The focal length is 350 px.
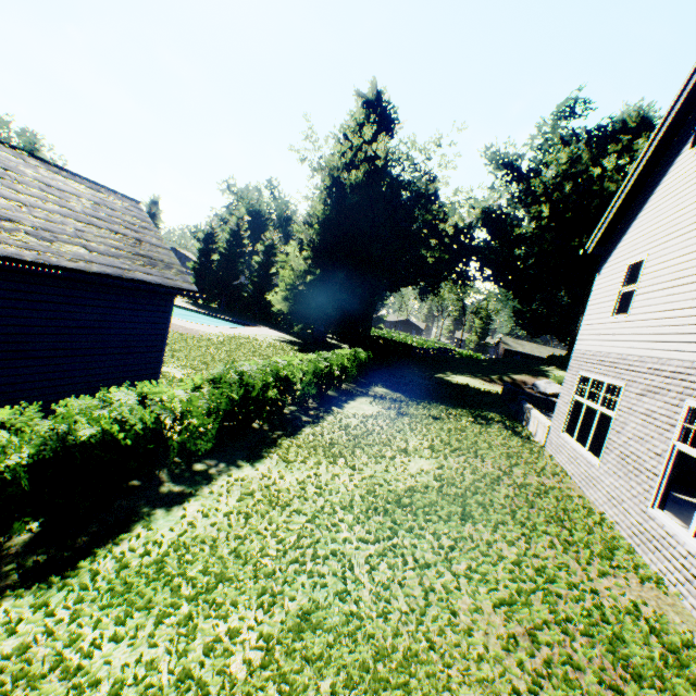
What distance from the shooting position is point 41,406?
7.45 meters

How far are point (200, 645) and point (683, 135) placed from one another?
1353 cm

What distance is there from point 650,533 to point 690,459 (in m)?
7.39

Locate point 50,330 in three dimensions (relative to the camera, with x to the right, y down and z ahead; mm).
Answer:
(-6173, -372, 7223)

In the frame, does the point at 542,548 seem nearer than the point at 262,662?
No

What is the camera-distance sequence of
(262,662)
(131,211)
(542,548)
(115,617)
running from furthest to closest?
(131,211), (542,548), (115,617), (262,662)

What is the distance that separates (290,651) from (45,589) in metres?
2.75

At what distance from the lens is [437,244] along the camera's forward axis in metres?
51.1

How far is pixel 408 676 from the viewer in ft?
11.1

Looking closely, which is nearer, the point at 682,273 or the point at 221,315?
the point at 682,273

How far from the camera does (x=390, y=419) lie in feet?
41.5

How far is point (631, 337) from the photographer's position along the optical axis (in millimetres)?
8305

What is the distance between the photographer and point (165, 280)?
9.59 metres

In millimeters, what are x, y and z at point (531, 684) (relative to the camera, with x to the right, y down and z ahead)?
(1784, 3277, 3389)

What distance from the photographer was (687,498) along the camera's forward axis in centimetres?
1020

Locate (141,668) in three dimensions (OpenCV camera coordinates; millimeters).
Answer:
(-1880, 2921, 3174)

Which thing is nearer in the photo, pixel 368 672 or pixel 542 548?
pixel 368 672

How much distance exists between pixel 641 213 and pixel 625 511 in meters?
7.87

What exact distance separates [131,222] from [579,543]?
42.7 feet

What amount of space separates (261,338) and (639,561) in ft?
89.2

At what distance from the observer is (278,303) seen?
34.3 m

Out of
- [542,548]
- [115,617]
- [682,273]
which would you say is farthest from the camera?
[682,273]

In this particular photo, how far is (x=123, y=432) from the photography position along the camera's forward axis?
5637 mm
